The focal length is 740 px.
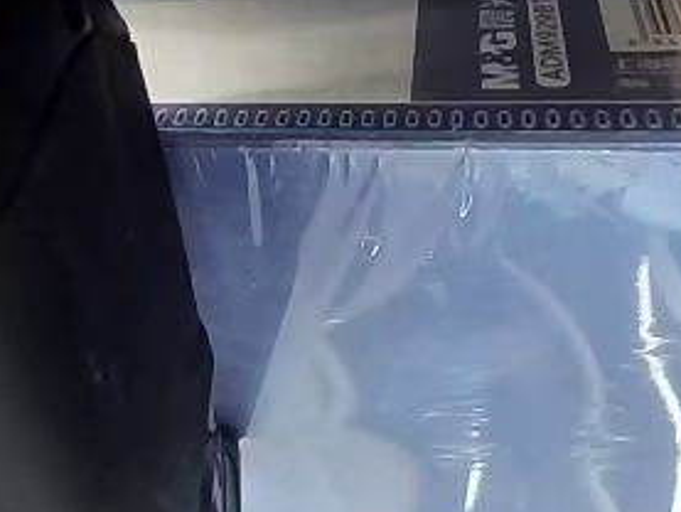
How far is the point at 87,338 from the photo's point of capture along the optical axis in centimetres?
6.3

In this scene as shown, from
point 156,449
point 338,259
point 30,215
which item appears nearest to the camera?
point 30,215

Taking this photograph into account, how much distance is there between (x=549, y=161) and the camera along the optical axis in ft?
0.286

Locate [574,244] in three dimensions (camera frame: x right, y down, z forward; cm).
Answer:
(2.8, -0.2, 9.5)

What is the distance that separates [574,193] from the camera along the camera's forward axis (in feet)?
0.295

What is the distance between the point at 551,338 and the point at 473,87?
37 millimetres

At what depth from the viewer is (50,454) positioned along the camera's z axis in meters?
0.064

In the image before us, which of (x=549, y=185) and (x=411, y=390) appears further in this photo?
(x=411, y=390)

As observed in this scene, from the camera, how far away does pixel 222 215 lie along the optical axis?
94 mm

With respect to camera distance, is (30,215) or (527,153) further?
(527,153)

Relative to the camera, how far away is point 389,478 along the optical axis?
0.134 m

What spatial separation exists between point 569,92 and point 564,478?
68 mm

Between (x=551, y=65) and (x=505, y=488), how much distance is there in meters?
0.074

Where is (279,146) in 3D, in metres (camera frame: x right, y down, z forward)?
(-0.007, -0.013, 0.087)

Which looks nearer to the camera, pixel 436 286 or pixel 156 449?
pixel 156 449

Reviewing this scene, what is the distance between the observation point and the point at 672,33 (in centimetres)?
9.8

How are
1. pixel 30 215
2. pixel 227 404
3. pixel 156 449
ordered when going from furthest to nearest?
pixel 227 404 > pixel 156 449 > pixel 30 215

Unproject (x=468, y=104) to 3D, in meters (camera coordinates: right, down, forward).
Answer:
(0.015, -0.018, 0.090)

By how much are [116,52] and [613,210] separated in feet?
0.197

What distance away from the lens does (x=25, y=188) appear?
2.07 inches

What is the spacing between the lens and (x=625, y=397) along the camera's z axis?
11.4 centimetres
